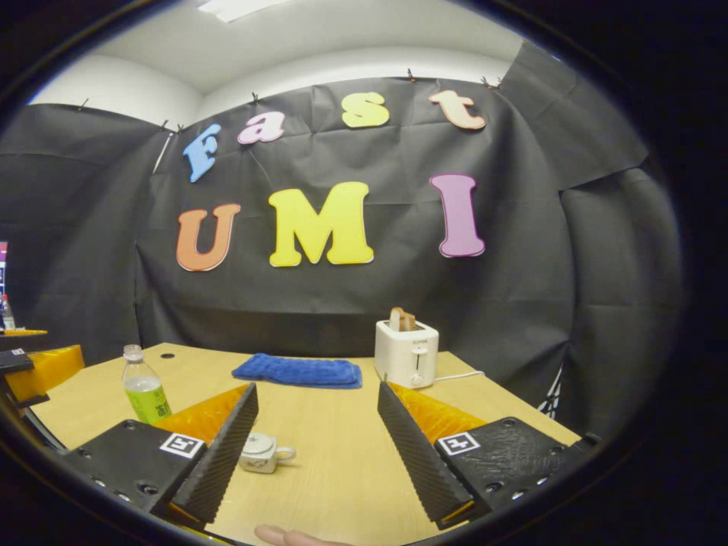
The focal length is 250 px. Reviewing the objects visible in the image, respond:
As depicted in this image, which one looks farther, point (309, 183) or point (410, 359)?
point (309, 183)

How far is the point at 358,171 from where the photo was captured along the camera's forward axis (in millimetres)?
787

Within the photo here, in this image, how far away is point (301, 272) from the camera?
0.77m

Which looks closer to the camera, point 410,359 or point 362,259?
point 410,359

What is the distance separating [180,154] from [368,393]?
1.48 meters

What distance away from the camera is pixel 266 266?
2.541 feet

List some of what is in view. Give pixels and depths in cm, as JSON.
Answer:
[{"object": "teapot", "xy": [262, 453], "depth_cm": 20.0}]

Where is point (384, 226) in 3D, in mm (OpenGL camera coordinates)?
(67, 167, -757)

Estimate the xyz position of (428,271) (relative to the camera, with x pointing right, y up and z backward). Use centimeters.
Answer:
(20.0, 0.5, -73.2)

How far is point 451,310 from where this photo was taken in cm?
73.9

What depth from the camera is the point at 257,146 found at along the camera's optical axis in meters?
0.83

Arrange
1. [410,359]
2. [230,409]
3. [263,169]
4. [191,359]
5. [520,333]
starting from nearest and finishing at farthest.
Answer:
[230,409]
[410,359]
[191,359]
[520,333]
[263,169]

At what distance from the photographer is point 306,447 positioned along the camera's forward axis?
0.30 m

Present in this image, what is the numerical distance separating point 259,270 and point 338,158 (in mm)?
548

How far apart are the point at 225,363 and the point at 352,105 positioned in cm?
124.4

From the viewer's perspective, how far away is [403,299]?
742mm

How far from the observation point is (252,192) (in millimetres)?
811

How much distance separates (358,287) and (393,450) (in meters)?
0.54
